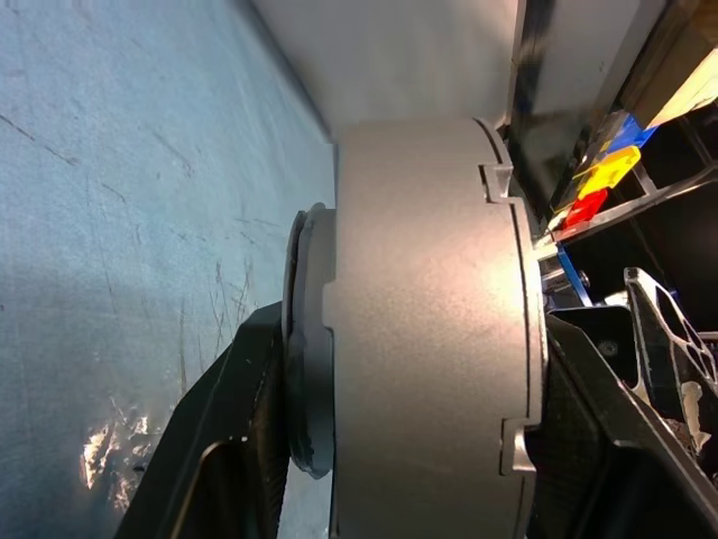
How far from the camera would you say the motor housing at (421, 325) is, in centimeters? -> 6.7 cm
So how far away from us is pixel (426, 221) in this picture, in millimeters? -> 73 mm
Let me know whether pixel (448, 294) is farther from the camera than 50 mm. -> yes
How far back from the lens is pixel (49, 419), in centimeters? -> 10.6 cm
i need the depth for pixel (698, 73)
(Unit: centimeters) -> 48.1 cm
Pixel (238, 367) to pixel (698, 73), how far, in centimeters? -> 61.4 cm
